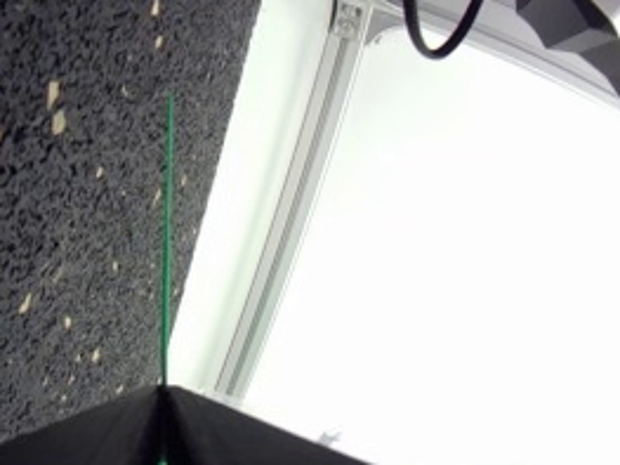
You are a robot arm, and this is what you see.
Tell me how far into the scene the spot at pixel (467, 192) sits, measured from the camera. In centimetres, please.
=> Estimated at 62.9 centimetres.
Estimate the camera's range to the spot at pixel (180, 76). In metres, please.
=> About 0.174 metres from the camera.
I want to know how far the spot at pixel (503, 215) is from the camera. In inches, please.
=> Estimated at 24.7 inches.
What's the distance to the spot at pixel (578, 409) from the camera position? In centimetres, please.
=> Estimated at 67.2 centimetres.
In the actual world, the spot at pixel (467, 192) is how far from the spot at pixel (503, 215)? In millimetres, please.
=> Close to 54 millimetres.
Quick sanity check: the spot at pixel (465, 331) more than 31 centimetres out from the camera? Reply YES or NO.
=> YES
